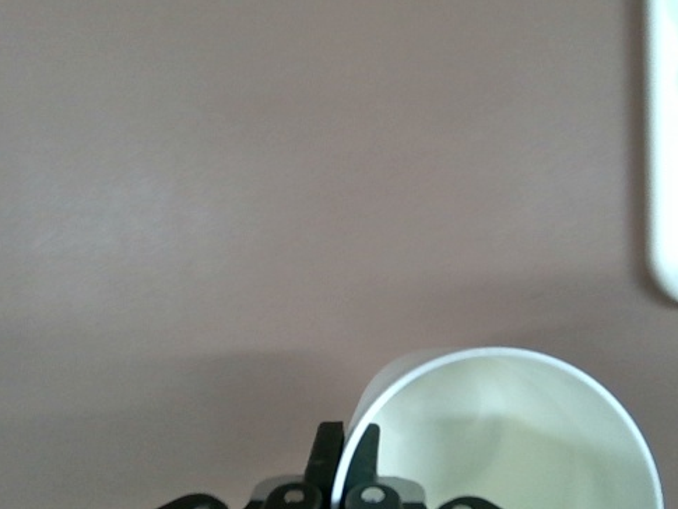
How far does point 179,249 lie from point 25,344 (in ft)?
0.323

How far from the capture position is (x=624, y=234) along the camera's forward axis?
0.988 ft

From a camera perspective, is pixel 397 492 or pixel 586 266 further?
pixel 586 266

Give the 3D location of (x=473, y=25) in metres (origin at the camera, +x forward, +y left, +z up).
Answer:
(0.303, -0.076, 0.129)

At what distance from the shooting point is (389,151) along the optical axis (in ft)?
0.996

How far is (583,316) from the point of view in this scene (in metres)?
0.301

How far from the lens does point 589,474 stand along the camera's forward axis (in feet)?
0.497

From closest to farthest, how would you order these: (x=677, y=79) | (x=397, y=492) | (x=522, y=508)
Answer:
(x=397, y=492) → (x=522, y=508) → (x=677, y=79)

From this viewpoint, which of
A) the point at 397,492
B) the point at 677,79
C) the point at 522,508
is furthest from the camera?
the point at 677,79

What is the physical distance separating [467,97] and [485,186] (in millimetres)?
51

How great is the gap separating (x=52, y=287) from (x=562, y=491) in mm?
274

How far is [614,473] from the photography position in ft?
0.466

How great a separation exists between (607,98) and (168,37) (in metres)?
0.249

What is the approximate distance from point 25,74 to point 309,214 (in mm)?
170

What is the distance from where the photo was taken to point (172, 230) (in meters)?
0.306

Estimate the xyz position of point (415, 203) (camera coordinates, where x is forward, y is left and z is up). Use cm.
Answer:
(30.3, -4.4, 2.9)

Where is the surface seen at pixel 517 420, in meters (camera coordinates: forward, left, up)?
(0.184, -0.063, -0.058)

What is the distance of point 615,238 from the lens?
0.988 ft

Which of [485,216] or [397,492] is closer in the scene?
[397,492]

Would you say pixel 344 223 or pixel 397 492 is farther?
pixel 344 223

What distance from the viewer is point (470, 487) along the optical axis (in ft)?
0.633

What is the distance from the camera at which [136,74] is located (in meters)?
0.306

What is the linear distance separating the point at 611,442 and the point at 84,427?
274mm
